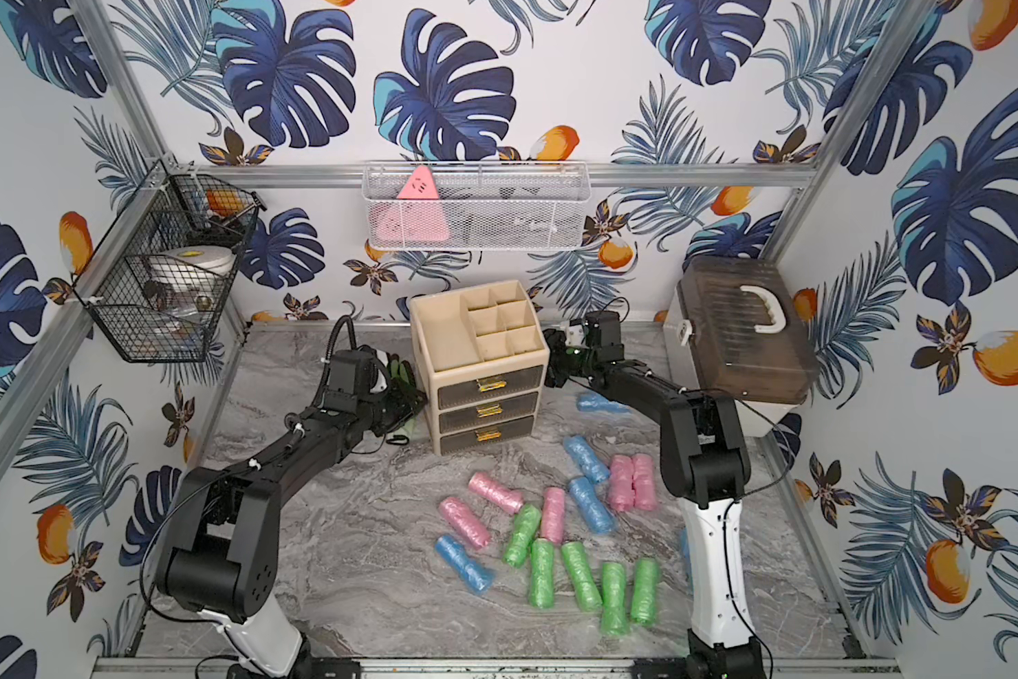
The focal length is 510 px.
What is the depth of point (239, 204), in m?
0.972
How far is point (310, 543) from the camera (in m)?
0.906
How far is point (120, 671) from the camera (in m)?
0.786
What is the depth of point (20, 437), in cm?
59.9
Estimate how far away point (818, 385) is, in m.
0.965
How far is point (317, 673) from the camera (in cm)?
76.9
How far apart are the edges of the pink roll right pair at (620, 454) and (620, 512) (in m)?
0.111
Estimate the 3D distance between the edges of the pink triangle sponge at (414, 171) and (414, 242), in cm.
12.1
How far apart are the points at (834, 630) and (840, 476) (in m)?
0.257
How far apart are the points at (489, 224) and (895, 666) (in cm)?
97.7
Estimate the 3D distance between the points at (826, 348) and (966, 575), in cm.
41.5
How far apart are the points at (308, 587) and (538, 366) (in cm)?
53.7
